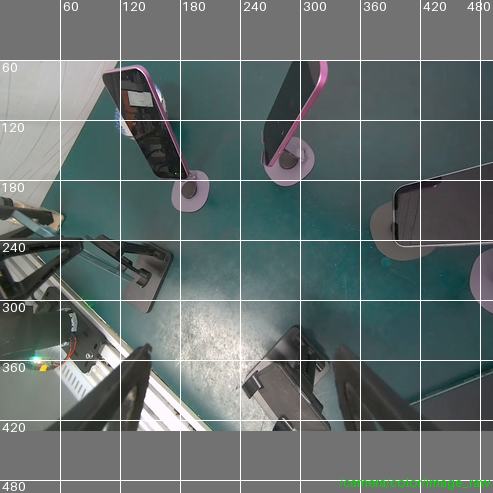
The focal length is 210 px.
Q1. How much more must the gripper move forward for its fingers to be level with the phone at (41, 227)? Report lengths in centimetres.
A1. Approx. 12.2 cm.

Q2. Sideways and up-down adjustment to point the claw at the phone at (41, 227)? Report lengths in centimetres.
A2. Left by 19.4 cm, up by 0.9 cm.

